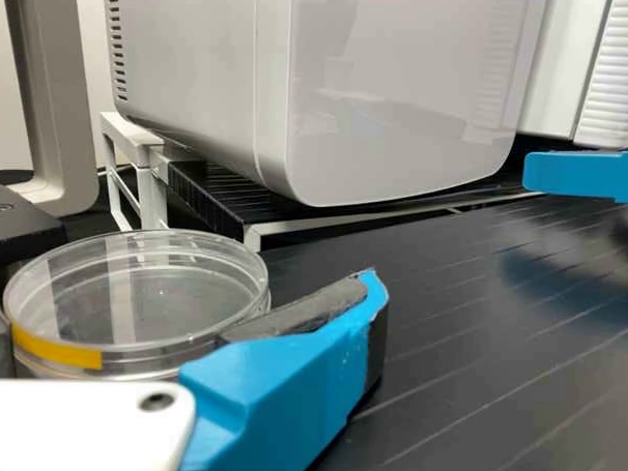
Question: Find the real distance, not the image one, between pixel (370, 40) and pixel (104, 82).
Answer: 0.740 meters

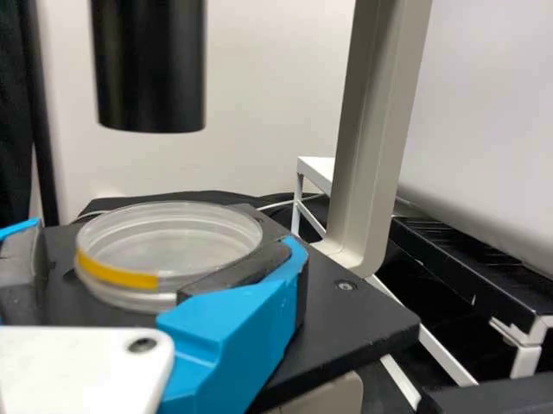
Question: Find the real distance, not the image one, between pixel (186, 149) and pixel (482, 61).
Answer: 0.656 meters

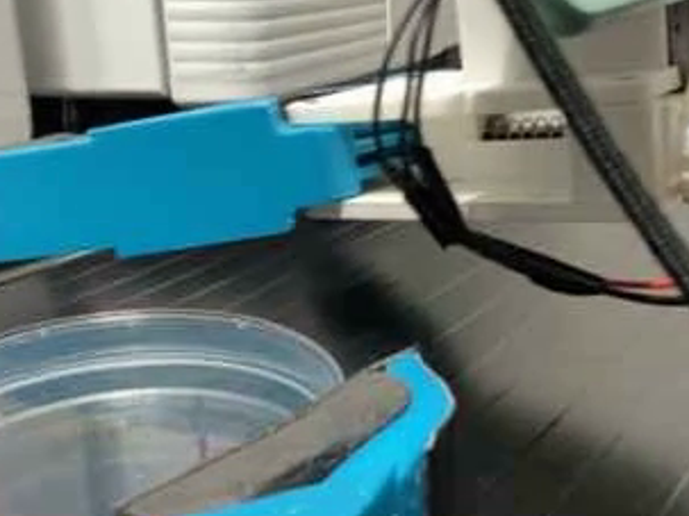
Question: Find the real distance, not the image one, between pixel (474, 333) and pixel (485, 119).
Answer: 0.064 meters

